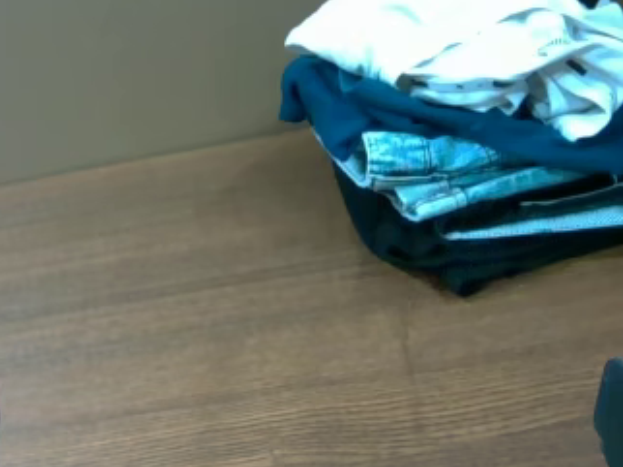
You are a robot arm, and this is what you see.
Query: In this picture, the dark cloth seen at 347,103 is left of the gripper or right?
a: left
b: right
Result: b: right
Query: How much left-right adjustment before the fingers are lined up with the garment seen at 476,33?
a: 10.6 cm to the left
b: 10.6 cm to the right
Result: b: 10.6 cm to the right
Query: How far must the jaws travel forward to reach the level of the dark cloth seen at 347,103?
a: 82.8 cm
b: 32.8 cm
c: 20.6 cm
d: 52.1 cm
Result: b: 32.8 cm
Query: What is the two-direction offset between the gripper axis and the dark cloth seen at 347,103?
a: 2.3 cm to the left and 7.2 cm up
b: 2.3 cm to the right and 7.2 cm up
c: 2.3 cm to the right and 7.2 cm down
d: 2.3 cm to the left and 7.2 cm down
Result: c: 2.3 cm to the right and 7.2 cm down
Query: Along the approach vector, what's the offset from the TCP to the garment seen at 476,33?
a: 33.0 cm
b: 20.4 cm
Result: a: 33.0 cm
